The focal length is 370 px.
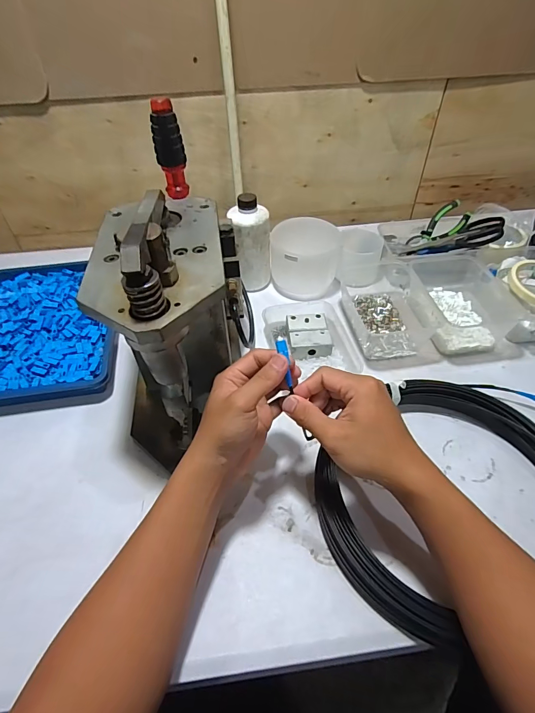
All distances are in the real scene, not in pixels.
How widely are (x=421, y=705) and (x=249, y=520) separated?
800mm

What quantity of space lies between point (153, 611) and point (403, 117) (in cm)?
98.0

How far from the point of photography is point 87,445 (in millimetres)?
481

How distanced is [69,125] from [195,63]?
0.899ft

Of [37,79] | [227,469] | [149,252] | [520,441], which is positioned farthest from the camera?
[37,79]

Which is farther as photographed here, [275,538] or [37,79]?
[37,79]

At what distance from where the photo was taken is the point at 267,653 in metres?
0.33

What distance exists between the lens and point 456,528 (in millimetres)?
292

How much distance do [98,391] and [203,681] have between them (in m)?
0.36

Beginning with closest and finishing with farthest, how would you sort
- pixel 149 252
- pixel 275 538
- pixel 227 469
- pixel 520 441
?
pixel 149 252, pixel 227 469, pixel 275 538, pixel 520 441

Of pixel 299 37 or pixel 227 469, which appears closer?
pixel 227 469

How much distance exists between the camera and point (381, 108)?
80.3 centimetres

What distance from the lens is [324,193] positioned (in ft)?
3.03

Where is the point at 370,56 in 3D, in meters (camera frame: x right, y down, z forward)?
(0.201, -0.588, 0.730)

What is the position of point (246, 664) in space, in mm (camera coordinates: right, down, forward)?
(-18, 266, 322)

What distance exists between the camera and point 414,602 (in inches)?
13.06

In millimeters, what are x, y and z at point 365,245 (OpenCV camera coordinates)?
(185, -211, 707)

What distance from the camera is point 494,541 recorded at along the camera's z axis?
0.29m

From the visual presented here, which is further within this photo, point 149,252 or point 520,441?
point 520,441

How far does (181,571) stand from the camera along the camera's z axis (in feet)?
1.03

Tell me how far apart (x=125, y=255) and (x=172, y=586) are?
0.27 m

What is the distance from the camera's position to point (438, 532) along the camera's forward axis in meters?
0.30

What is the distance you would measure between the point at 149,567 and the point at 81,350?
378 mm
